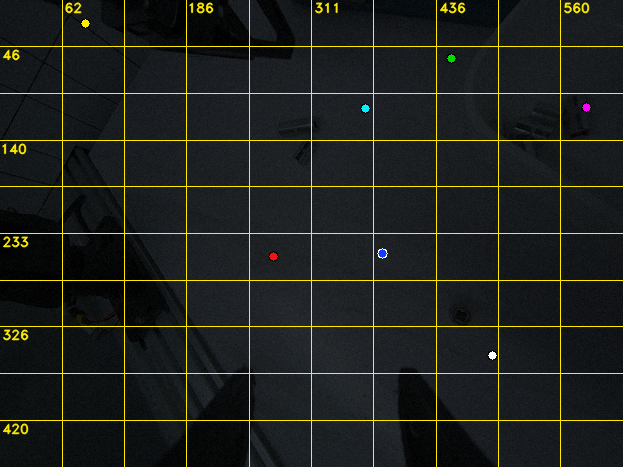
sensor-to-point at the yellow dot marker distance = 0.459 m.
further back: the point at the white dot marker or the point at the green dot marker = The point at the green dot marker.
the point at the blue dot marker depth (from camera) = 0.254 m.
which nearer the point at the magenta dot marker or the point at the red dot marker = The point at the magenta dot marker.
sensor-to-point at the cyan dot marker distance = 0.290 m.
